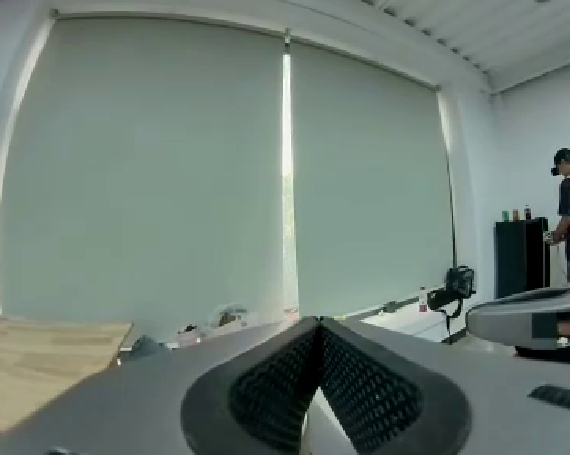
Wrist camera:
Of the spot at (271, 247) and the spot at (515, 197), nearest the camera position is the spot at (271, 247).
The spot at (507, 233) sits 1.74 m from the camera.
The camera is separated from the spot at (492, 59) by 1.63 m.
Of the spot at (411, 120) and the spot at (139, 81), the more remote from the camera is the spot at (411, 120).
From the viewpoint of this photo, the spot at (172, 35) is 1.20 m away.
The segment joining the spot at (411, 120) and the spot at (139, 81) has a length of 2.12 m.
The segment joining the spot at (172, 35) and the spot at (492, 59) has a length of 3.11 m.
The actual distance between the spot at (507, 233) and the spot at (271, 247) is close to 2.24 m.
